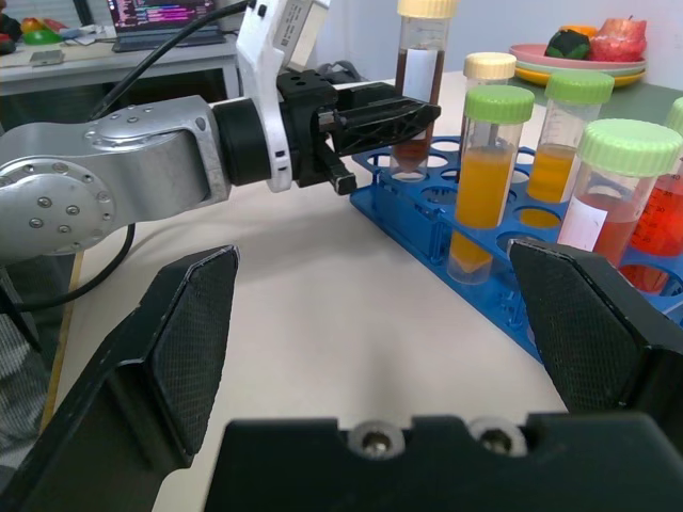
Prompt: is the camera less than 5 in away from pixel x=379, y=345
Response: Nope

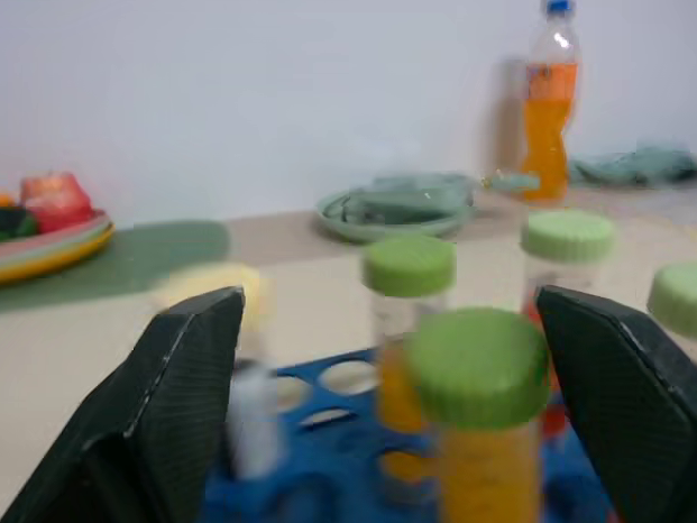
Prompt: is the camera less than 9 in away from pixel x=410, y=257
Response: Yep

